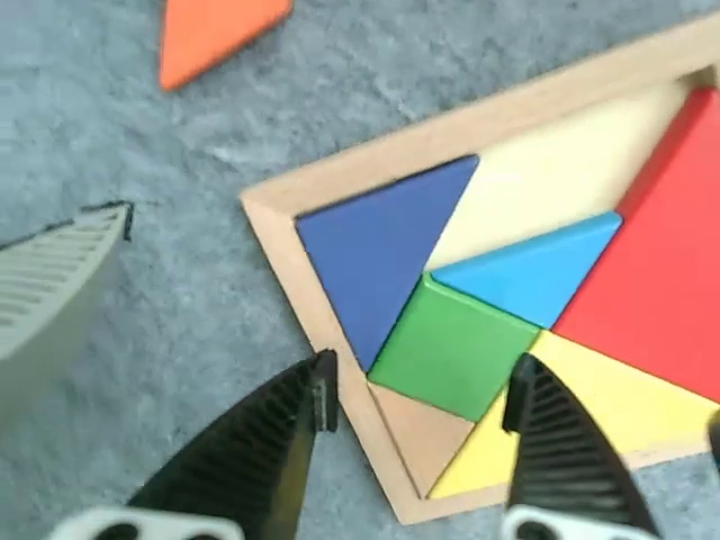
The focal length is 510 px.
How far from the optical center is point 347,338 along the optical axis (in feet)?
0.460

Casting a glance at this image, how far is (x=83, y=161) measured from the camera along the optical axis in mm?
130

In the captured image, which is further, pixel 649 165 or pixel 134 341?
pixel 134 341

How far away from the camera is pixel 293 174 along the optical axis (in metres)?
0.124

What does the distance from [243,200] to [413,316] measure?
53 millimetres

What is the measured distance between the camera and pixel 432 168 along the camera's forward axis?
0.122 m

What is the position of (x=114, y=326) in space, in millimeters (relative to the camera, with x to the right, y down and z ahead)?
(-75, 16, 147)

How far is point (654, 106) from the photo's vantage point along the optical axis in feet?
0.393

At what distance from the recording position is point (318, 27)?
11.8cm

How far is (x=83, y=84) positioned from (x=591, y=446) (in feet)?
0.449

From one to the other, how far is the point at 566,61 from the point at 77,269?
0.114m

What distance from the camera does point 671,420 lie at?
14.6 cm

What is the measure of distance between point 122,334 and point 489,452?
0.113 m

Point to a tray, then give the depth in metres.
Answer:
(294,260), 0.130 metres

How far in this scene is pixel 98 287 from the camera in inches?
3.96

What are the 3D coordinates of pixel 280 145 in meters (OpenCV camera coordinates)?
(-0.023, -0.031, 0.128)

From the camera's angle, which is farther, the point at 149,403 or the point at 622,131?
the point at 149,403
